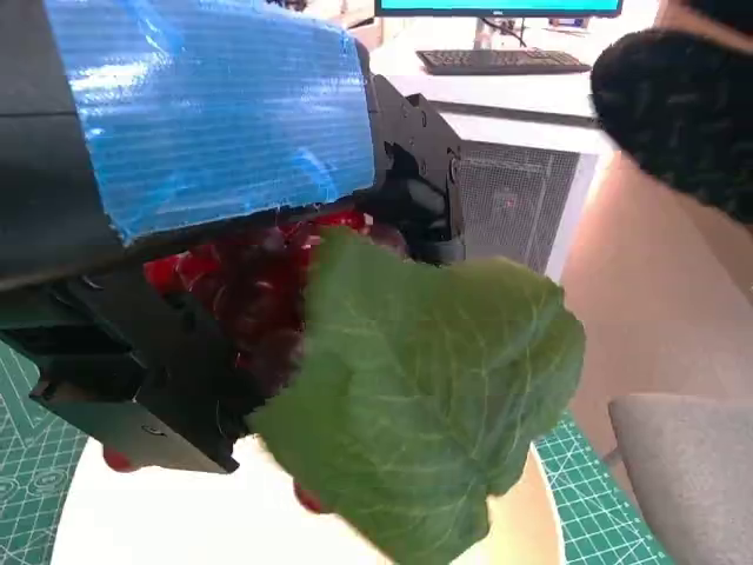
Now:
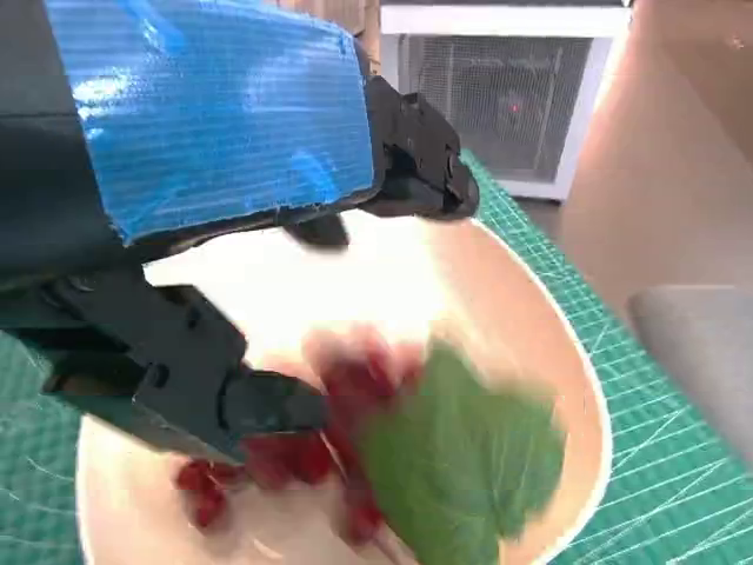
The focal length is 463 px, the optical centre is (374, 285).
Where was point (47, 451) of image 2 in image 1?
[20, 524]
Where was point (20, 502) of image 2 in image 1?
out of view
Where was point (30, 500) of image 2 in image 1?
out of view
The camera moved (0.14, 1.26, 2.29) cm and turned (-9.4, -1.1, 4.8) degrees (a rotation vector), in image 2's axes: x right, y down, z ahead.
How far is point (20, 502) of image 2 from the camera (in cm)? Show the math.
In image 1: out of view, so can't triangulate
Depth ≈ 23.7 cm
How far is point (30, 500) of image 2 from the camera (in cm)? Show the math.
In image 1: out of view, so can't triangulate
Depth ≈ 23.7 cm
